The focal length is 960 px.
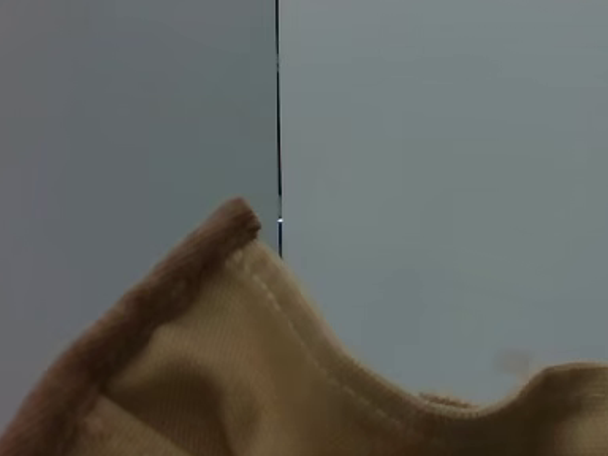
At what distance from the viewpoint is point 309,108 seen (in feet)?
2.795

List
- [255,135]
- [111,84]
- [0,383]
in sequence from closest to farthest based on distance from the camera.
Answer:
[0,383], [111,84], [255,135]

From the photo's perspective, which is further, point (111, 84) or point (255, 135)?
point (255, 135)

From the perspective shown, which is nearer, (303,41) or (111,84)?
(111,84)

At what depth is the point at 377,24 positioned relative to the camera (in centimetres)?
87.2

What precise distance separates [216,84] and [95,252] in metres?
0.207

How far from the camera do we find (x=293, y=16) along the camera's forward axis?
2.831ft

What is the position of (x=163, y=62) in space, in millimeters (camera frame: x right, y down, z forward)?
(-106, -126, 734)

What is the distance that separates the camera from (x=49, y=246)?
0.612m

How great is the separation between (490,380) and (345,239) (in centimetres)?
17.5

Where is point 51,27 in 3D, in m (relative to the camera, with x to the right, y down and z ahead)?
(-0.165, -0.131, 0.637)

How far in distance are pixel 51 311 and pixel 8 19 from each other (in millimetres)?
183

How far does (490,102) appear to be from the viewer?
0.875 meters

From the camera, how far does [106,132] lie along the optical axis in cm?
66.9

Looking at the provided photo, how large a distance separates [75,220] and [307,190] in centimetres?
25.8

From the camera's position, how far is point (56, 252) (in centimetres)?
61.5

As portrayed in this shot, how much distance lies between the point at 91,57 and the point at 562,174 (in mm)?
441

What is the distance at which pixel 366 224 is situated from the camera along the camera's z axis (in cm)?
84.3

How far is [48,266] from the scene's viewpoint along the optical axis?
1.997 ft

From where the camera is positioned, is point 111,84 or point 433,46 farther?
point 433,46

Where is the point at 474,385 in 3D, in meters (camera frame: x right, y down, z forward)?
(0.147, 0.136, 0.834)

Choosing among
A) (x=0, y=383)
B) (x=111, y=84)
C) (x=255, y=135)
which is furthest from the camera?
(x=255, y=135)

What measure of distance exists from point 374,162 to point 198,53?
186 millimetres
